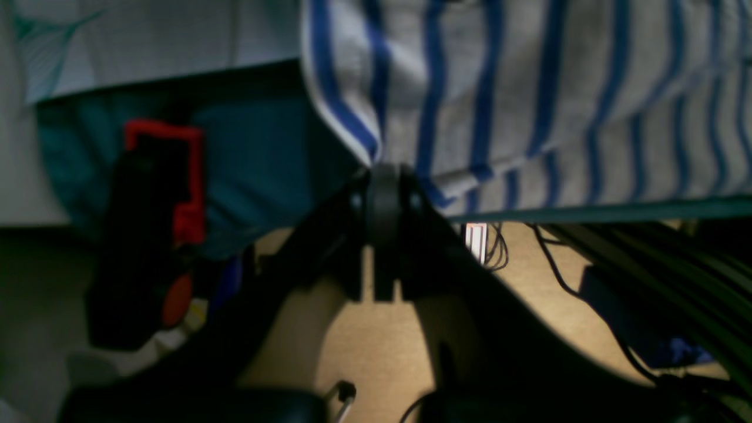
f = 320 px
Ignore everything else; how wide is the red-black clamp (mm)? Roughly is fine.

Looks like 44 millimeters.

how far the T-shirt located at (529, 89) from the red-black clamp located at (159, 222)
Use mm. Roughly is fine.

Around 164 millimeters.

Give an estimate of the overall length of the red-black clamp. Use mm. Roughly is fine.

I'd put the red-black clamp at 95 millimeters.

